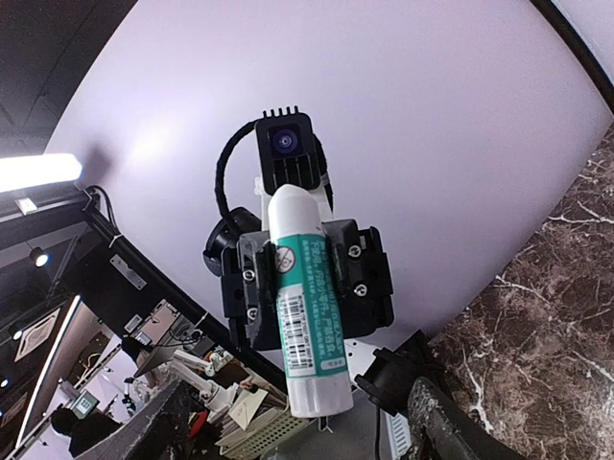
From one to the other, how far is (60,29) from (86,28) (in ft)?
0.880

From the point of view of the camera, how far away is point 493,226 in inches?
22.49

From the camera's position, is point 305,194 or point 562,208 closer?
point 305,194

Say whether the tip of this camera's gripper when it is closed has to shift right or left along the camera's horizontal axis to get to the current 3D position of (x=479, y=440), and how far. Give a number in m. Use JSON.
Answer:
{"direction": "right", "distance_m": 0.040}

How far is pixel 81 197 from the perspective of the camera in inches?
22.91

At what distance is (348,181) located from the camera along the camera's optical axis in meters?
0.585

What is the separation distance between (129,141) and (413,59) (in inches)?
22.76

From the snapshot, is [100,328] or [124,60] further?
[100,328]

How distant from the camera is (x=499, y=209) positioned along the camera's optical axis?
563mm

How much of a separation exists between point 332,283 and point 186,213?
0.553m

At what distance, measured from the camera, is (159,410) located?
0.233 feet

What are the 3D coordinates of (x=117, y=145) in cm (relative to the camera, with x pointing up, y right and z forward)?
(17.7, -37.5, 59.7)

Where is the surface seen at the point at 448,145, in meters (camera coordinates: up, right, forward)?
(0.158, 0.279, 0.554)

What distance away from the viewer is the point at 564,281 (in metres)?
0.390

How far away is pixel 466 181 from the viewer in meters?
0.563

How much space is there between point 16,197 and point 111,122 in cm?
26.2

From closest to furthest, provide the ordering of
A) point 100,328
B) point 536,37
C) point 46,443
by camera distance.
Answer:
1. point 536,37
2. point 46,443
3. point 100,328

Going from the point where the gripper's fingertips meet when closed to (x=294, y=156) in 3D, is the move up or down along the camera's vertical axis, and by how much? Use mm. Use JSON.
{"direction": "up", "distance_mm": 98}

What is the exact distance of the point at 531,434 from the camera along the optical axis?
0.892ft

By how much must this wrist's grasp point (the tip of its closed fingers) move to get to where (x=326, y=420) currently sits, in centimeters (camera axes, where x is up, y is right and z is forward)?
(-37.4, 6.3, 56.0)

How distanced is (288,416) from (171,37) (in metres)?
0.856

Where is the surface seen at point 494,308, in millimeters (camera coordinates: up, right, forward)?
(-137, 347, 501)

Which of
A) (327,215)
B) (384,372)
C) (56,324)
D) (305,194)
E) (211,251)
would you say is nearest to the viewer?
(305,194)

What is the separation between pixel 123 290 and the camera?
732 millimetres

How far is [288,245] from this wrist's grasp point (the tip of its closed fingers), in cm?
5.3

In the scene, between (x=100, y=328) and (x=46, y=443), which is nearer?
(x=46, y=443)

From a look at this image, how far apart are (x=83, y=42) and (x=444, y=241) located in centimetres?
313.8
